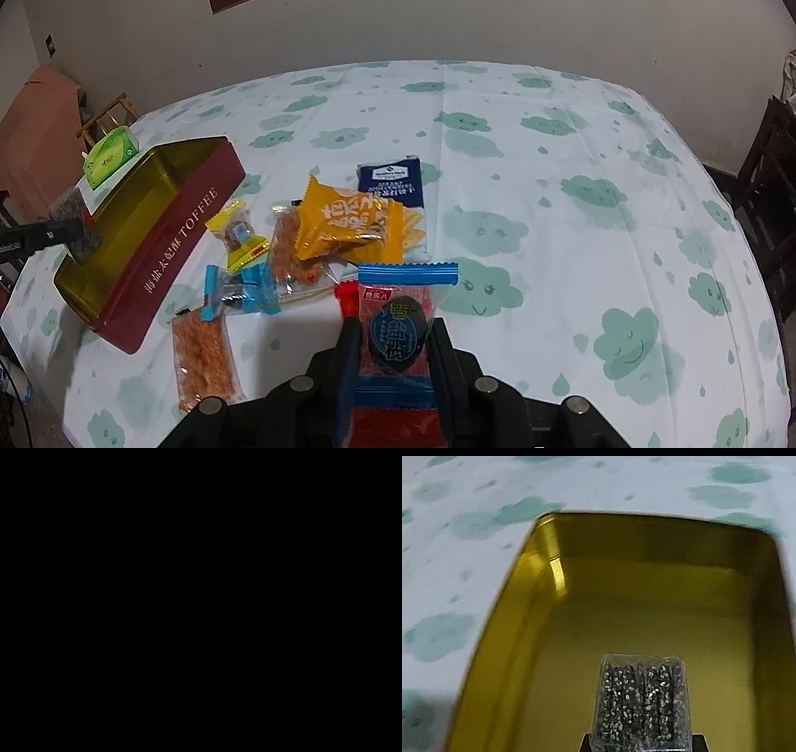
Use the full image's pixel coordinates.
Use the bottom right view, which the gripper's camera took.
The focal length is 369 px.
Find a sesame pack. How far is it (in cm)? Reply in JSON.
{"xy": [643, 723], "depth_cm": 9.9}
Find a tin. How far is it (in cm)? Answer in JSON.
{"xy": [527, 628], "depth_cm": 24.8}
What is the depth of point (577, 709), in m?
0.224
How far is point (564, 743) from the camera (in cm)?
21.1
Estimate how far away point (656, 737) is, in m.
0.097
